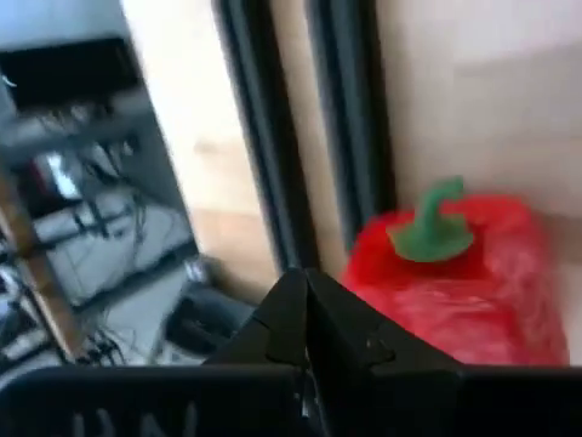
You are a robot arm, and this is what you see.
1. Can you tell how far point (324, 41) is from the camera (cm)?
approx. 20.4 cm
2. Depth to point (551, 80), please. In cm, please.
approx. 15.7 cm
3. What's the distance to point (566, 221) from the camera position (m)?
approx. 0.170 m
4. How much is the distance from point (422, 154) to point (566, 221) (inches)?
approx. 2.7 in
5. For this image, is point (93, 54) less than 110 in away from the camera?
yes
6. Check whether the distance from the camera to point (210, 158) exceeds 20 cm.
yes
